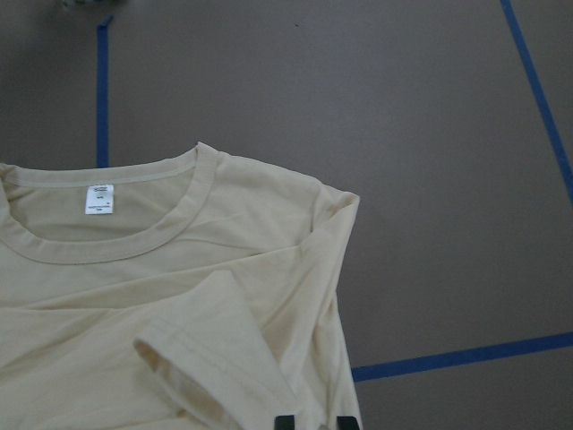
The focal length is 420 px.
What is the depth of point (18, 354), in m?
0.303
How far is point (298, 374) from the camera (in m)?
0.293
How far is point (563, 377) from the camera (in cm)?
31.1
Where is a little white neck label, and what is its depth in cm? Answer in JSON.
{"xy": [100, 194], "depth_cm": 34.4}
